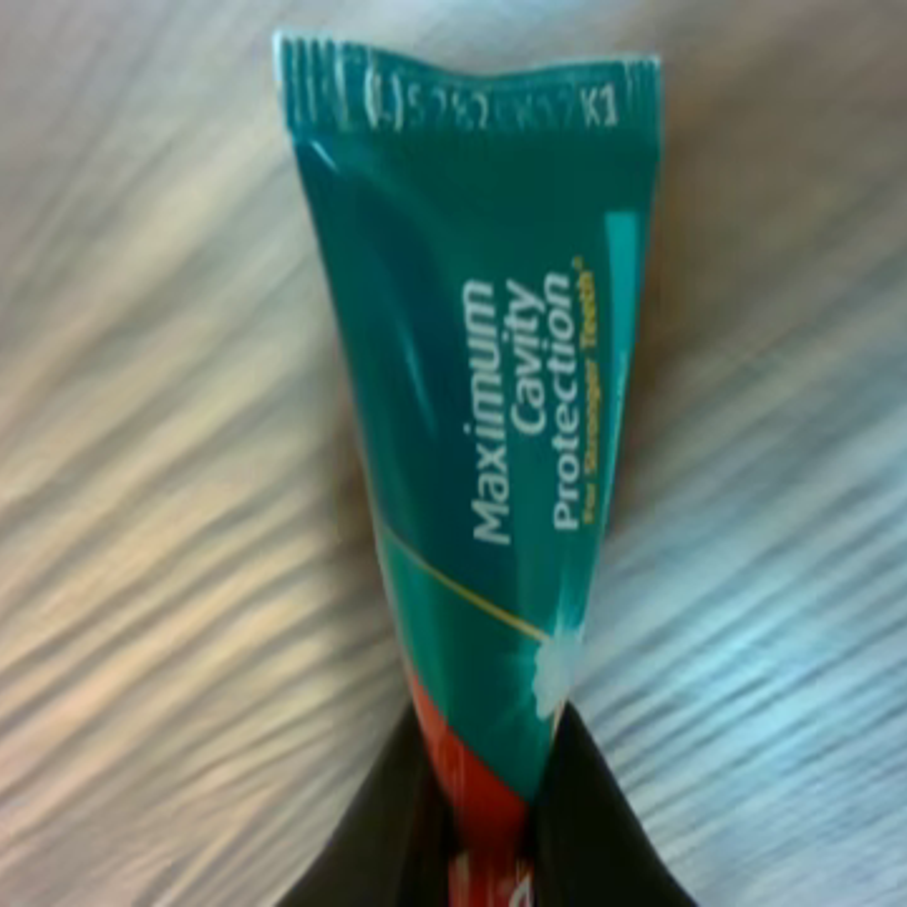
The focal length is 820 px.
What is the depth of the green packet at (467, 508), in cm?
7.4
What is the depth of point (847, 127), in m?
0.08
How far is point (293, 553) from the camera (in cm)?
10.9
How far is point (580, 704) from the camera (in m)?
0.11
